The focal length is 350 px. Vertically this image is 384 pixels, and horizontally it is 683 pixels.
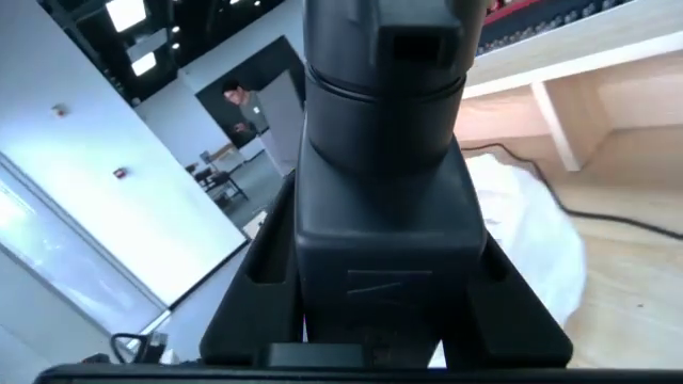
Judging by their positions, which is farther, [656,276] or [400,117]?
[656,276]

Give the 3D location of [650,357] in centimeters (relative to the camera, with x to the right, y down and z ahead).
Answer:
(25.8, 14.0, 28.7)

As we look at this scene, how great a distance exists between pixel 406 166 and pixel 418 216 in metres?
0.011

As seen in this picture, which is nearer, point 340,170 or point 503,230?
point 340,170

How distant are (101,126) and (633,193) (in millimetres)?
3548

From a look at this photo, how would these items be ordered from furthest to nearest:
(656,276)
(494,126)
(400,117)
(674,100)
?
(494,126), (674,100), (656,276), (400,117)

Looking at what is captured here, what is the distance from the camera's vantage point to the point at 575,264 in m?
0.383

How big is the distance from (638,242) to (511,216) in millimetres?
135

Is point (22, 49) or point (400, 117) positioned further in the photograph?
point (22, 49)

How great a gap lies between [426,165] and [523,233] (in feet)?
1.182

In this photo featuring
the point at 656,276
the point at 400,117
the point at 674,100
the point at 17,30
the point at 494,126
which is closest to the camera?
the point at 400,117

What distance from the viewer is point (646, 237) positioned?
37.9 cm

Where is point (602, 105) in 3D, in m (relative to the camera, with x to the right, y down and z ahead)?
(0.406, -0.132, 0.534)

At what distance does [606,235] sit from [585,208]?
6.1cm

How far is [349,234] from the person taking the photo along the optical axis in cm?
6.8

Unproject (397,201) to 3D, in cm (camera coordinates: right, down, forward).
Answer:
(1.2, 0.2, 7.3)

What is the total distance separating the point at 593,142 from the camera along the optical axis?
544mm

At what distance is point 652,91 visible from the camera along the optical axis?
48.4 centimetres

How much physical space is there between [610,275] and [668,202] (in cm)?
12.9

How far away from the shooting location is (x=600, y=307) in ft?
1.122

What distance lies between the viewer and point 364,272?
2.83 inches

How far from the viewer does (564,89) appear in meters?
0.494

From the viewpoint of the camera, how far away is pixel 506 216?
1.310 feet
